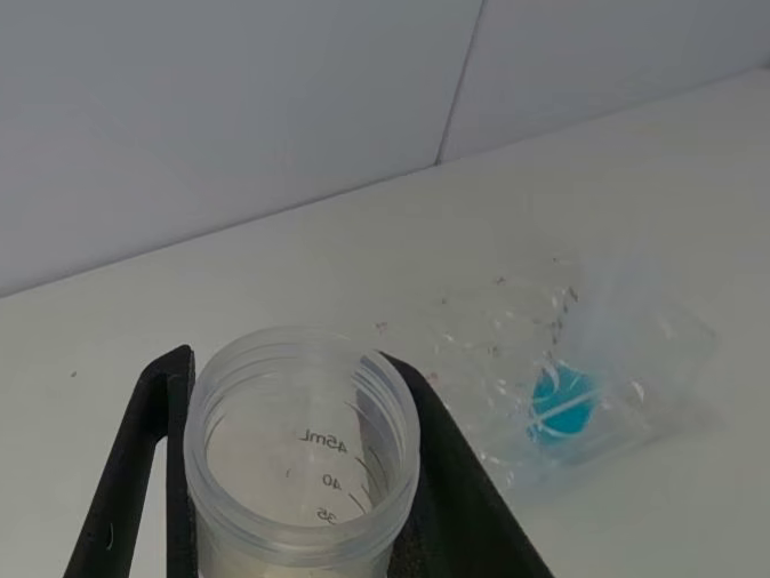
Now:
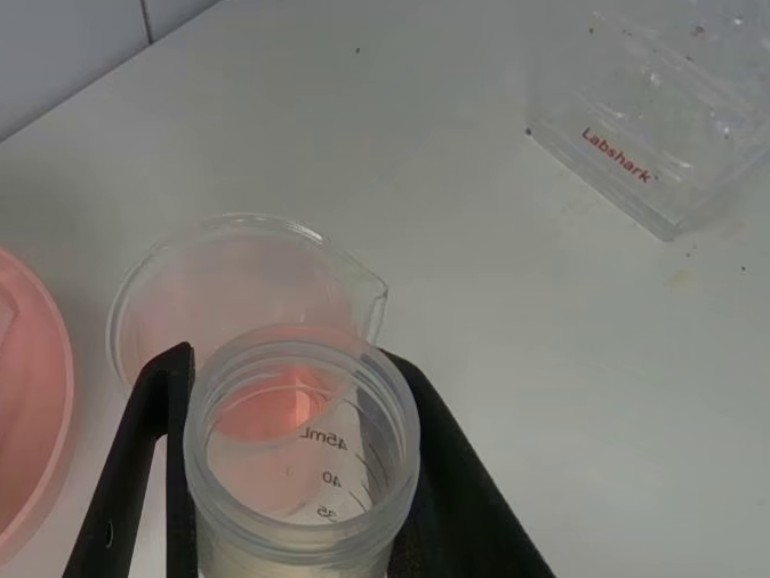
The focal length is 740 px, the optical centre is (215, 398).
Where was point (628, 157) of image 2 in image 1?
hidden
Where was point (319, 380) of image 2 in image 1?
moved
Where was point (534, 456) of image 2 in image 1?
out of view
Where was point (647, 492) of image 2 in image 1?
out of view
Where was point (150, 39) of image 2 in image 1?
out of view
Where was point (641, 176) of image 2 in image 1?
hidden
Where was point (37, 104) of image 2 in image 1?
out of view
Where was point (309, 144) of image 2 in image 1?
out of view
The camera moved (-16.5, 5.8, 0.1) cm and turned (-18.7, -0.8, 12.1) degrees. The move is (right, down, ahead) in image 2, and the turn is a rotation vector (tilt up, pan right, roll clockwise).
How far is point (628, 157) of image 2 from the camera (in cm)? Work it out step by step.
In image 1: hidden, so can't triangulate
Estimated depth ≈ 35.1 cm
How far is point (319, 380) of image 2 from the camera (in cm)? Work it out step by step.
In image 1: it moved, so can't triangulate
Estimated depth ≈ 11.1 cm
